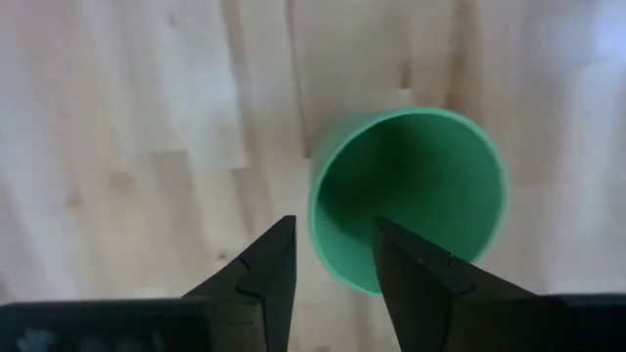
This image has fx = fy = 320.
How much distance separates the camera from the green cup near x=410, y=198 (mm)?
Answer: Approximately 209 mm.
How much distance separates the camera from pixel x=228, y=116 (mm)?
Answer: Approximately 235 mm.
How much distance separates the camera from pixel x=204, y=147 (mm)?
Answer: Approximately 240 mm.
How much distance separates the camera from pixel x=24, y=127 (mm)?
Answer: Approximately 223 mm.
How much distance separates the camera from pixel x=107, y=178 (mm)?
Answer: Approximately 238 mm.
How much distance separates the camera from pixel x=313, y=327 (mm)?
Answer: Approximately 295 mm.
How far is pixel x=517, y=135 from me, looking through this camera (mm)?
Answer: The camera is 263 mm from pixel x=517, y=135.
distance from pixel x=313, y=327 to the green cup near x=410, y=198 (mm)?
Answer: Around 165 mm, point to point.
